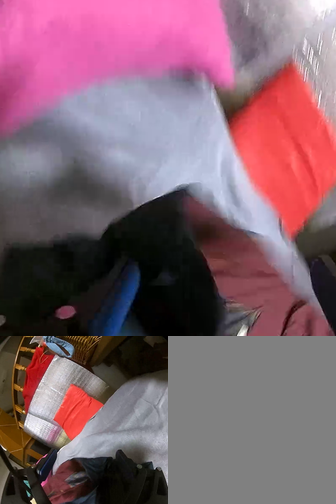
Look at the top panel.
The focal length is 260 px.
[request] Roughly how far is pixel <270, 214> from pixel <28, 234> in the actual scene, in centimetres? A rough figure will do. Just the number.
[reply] 53
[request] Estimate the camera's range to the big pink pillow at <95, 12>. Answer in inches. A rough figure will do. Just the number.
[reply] 6
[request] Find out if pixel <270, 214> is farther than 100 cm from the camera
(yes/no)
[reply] No.
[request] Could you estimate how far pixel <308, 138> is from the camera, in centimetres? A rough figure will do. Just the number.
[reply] 66
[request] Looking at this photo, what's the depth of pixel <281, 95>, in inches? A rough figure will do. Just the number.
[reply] 25
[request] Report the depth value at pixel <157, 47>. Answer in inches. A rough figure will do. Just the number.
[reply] 9
